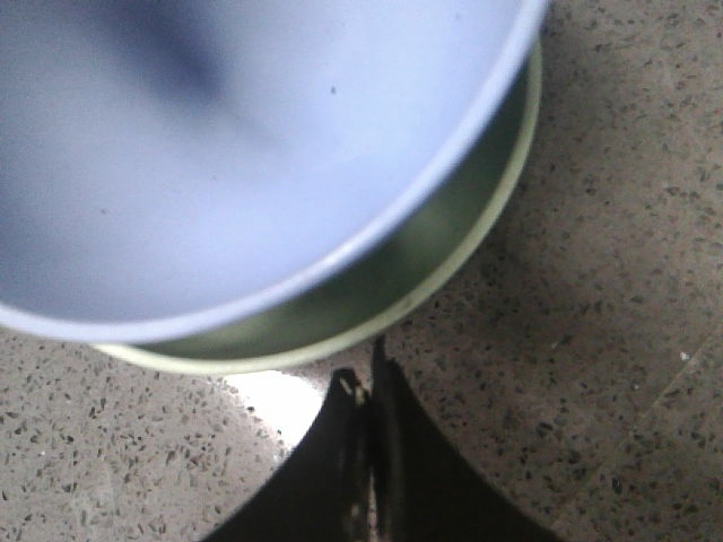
* **the spot at 637,379 depth from viewpoint:** 14.5 cm.
* **the spot at 551,270 depth from viewpoint:** 15.5 cm.
* **the spot at 436,383 depth from viewpoint:** 15.2 cm.
